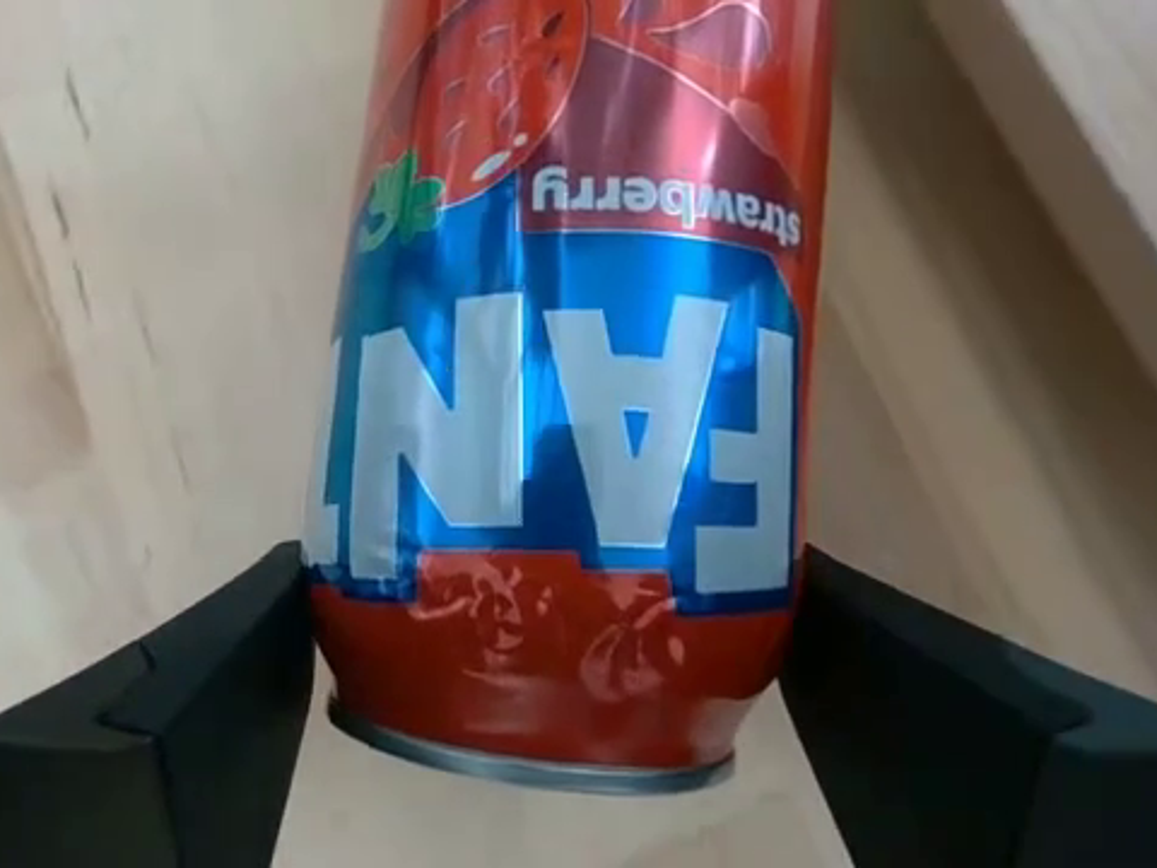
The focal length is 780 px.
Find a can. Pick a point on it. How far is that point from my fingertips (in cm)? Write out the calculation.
Where the fingertips would meet: pixel (559, 572), depth ≈ 10.9 cm
Can: pixel (550, 541), depth ≈ 7.9 cm
Forward = object depth - fingertip depth = 7.9 - 10.9 = -3.0 cm
Right of the fingertips ≈ -0.4 cm
Down from the fingertips ≈ -0.8 cm
Straight-line distance = √(forward² + right² + down²) = √((-3.0)² + (-0.4)² + (-0.8)²) = 3.1 cm
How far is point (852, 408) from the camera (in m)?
0.146
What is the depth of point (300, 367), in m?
0.147
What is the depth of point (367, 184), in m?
0.100
